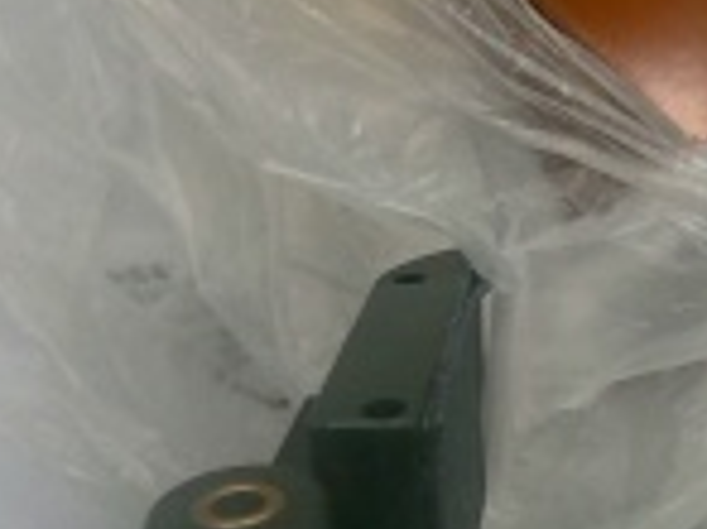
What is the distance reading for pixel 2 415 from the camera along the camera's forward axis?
0.493ft

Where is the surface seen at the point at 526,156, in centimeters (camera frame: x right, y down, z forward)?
(1.6, -1.0, 9.9)

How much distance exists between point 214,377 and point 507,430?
2.08 inches

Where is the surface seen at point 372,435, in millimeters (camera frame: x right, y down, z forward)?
(2, 12, 75)

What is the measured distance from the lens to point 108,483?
140 mm

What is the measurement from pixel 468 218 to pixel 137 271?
68mm

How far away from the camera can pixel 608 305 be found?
96mm

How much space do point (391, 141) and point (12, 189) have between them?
7.8 centimetres

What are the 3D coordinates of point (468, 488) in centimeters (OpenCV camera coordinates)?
(1.0, 1.9, 8.7)

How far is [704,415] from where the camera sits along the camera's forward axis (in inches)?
4.46

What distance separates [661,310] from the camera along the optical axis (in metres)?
0.096

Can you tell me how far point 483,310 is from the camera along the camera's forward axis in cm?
9.6

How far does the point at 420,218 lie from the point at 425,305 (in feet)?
0.044

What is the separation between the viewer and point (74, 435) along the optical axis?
0.144m

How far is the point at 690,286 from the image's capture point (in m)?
0.095

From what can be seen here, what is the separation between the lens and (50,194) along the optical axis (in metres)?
0.163
